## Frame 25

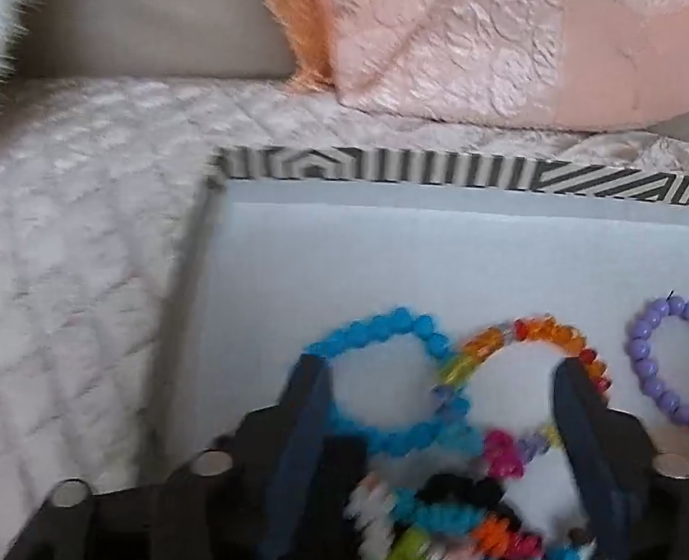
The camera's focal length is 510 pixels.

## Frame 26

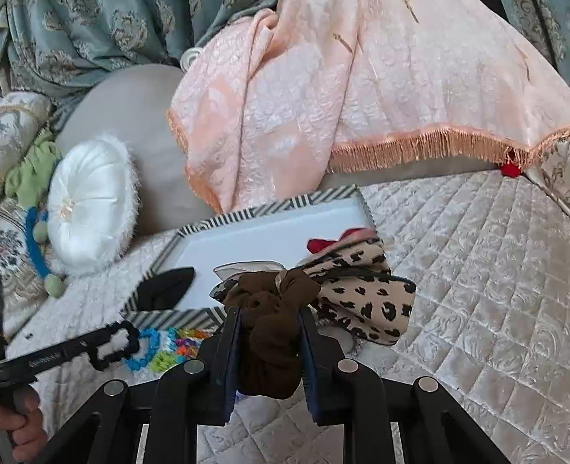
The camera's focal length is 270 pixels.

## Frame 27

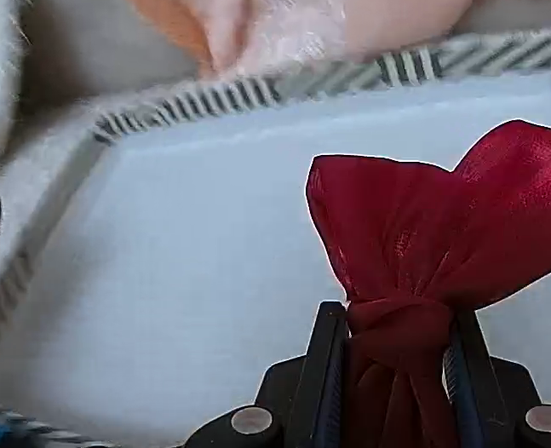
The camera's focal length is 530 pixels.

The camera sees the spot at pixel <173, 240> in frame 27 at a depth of 303 millimetres.
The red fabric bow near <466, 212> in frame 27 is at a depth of 115 millimetres.
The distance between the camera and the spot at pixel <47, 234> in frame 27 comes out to 329 millimetres.
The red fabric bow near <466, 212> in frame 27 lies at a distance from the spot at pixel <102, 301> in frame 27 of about 235 millimetres.
